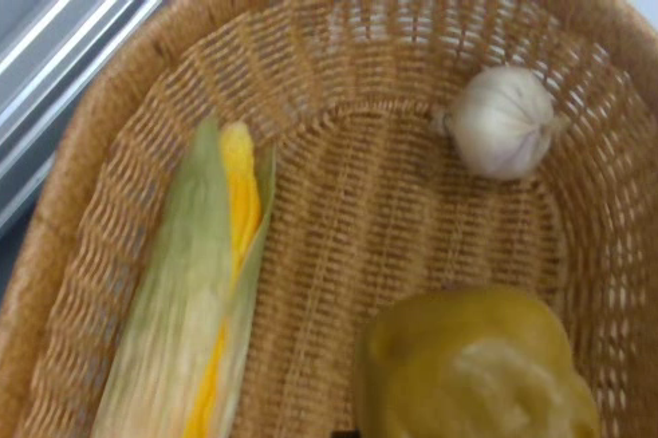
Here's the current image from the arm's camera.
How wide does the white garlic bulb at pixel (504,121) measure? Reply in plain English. Side to side, the width of the white garlic bulb at pixel (504,121) is about 45 millimetres.
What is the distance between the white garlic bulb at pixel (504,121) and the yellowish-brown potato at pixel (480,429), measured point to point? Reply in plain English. The white garlic bulb at pixel (504,121) and the yellowish-brown potato at pixel (480,429) sit about 228 millimetres from each other.
